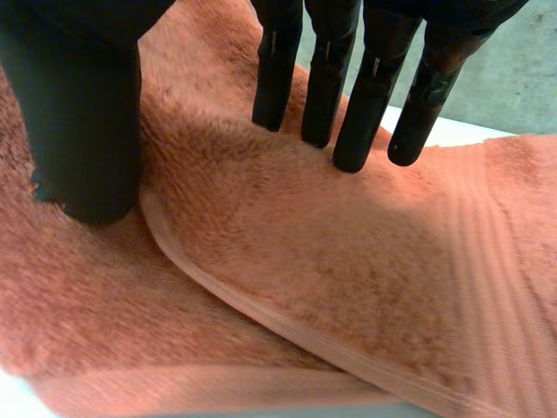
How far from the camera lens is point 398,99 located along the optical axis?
60.8cm

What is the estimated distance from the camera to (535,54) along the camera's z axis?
0.47 metres

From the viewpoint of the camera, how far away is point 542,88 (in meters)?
0.47

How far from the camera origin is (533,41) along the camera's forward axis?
468mm

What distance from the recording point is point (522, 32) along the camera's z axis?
47.3 centimetres

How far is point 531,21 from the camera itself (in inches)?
18.27

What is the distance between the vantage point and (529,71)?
47.9 cm

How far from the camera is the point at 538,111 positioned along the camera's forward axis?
48.5cm
